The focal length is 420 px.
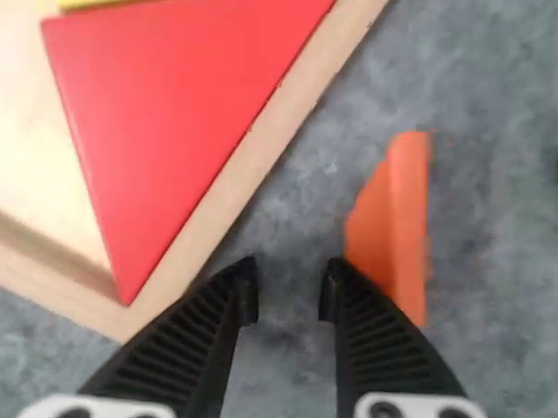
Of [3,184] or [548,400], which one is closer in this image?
[3,184]

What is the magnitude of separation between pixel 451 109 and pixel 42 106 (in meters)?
0.106

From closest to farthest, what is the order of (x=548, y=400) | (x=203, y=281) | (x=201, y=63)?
(x=201, y=63)
(x=203, y=281)
(x=548, y=400)

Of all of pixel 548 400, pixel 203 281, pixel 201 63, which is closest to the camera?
pixel 201 63

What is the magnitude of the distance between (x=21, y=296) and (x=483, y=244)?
5.19 inches

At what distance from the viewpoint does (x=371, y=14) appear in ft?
0.332

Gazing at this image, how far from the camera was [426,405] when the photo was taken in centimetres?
7.3

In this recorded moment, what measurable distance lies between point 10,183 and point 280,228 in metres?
0.068

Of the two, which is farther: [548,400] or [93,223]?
[548,400]

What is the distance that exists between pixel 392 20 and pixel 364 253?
63 mm

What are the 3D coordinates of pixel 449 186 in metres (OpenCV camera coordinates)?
(0.050, -0.007, 0.121)

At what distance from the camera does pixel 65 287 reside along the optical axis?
107mm

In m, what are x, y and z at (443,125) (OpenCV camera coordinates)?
(0.046, -0.024, 0.117)

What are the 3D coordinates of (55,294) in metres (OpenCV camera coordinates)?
(-0.056, 0.021, 0.107)

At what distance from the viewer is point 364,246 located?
4.63 inches

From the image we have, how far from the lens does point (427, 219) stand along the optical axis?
122 millimetres

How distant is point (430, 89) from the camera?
115mm

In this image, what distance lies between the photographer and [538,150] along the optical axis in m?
0.123

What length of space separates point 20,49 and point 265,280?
0.273 feet

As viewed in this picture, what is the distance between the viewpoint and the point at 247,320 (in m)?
0.114

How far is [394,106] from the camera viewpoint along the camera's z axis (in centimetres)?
11.5

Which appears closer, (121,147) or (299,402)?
(121,147)
